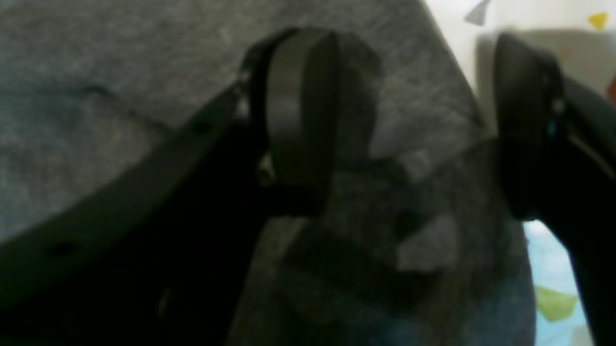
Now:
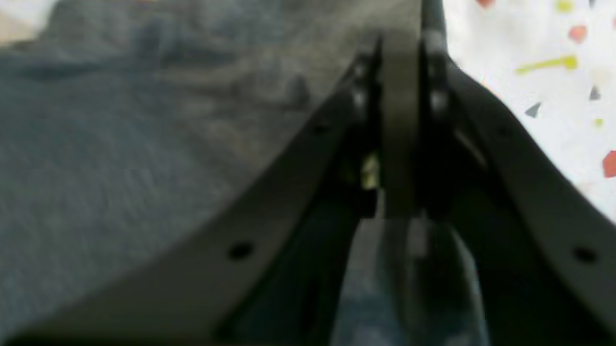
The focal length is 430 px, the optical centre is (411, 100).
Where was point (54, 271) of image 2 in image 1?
out of view
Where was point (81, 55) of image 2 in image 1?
out of view
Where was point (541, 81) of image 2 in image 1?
out of view
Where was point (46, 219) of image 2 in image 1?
out of view
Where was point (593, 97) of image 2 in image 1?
out of view
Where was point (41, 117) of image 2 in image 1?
out of view
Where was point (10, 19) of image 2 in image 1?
out of view
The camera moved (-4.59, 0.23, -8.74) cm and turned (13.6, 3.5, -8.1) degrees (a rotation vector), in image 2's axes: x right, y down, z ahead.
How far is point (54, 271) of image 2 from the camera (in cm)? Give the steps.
In image 1: out of view, so can't triangulate
Estimated depth ~ 18.8 cm
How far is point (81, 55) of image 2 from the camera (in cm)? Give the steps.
In image 1: out of view, so can't triangulate
Estimated depth ~ 18.9 cm
